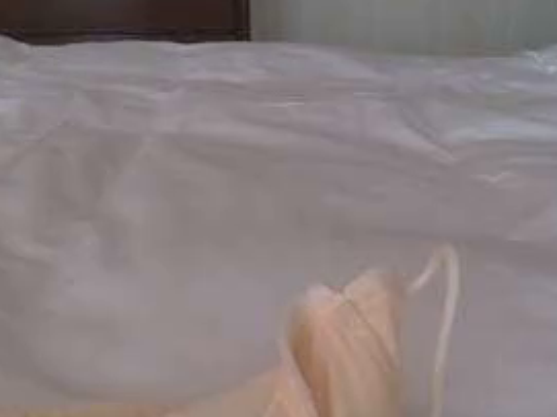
<question>Would you say the surface at (44,389) or the surface at (301,122) is farther from the camera?</question>
<answer>surface at (301,122)</answer>
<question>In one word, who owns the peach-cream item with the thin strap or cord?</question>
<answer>Unknown</answer>
<question>From this vantage point, how far off is the surface at (233,183)? Answer in cm. Number only.</question>
<answer>58.1</answer>
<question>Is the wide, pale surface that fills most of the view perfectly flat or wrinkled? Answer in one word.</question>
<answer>Wrinkled</answer>
<question>More than 36 cm between the camera and the spot at (350,356)?</question>
<answer>No.</answer>
<question>Report the depth value at the surface at (276,103). Answer in cm. Number only.</question>
<answer>86.1</answer>
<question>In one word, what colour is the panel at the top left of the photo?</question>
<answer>Brown</answer>
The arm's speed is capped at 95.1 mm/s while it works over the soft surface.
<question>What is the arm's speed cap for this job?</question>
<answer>The arm's speed is capped at 95.1 mm/s.</answer>
